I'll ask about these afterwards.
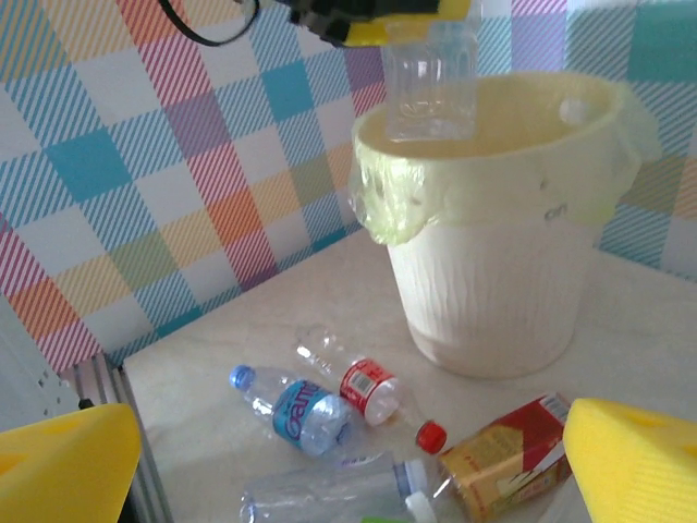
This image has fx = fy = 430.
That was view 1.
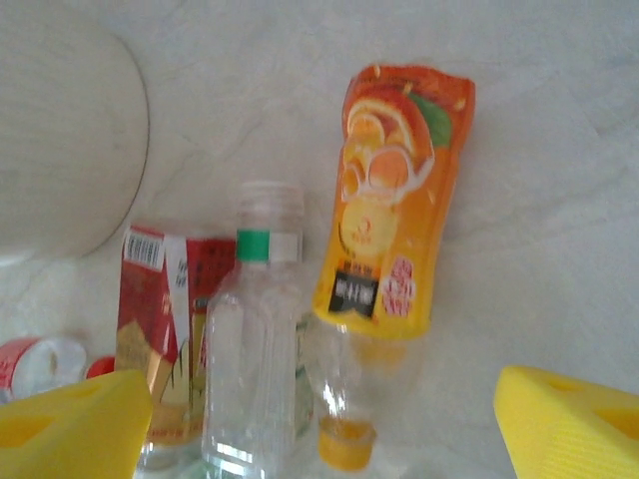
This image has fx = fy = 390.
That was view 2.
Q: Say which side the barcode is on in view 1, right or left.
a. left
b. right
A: b.
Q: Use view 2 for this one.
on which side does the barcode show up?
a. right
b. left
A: b.
